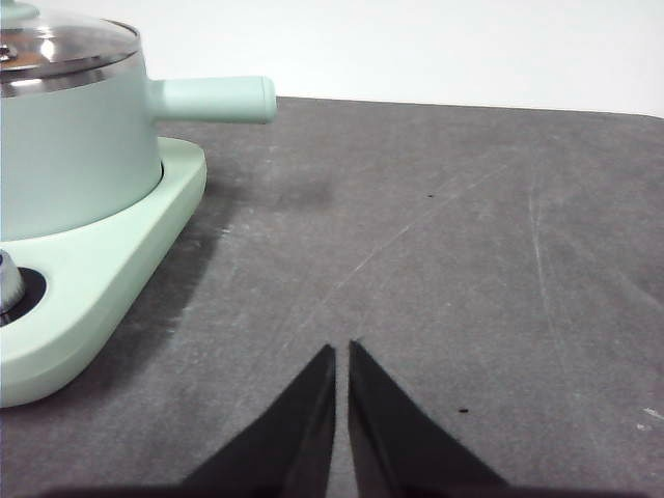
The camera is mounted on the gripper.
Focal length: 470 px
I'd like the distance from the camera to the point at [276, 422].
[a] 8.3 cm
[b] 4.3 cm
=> a
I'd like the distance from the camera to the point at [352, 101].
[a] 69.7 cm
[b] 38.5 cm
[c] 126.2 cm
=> a
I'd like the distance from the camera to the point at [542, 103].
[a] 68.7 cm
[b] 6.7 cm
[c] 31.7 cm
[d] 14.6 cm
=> a
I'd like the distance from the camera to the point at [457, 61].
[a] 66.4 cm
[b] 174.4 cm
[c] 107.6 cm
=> a
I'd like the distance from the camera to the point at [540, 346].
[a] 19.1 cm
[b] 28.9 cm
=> b
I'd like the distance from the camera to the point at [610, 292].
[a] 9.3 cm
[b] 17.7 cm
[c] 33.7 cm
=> c
